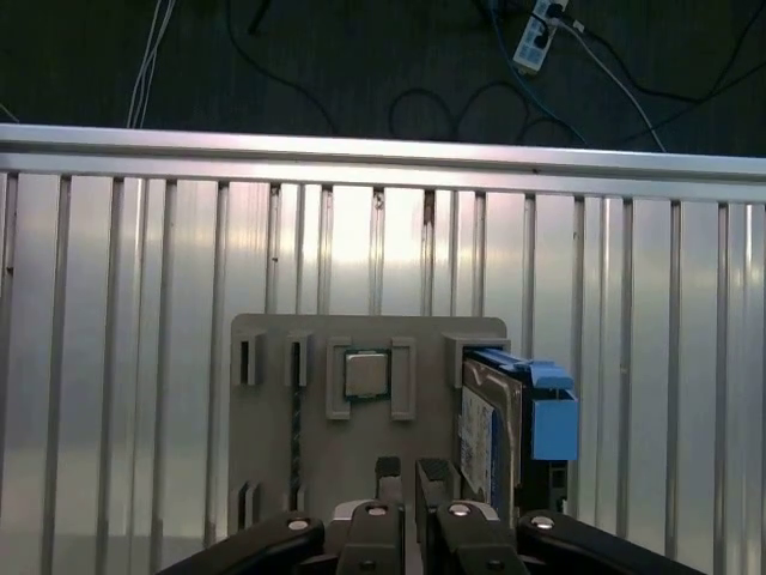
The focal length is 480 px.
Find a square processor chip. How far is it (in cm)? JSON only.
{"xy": [365, 375], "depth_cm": 34.7}
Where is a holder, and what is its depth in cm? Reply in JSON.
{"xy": [277, 419], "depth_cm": 35.3}
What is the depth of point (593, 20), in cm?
125.5
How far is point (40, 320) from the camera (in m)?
0.355
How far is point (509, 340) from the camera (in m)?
0.345
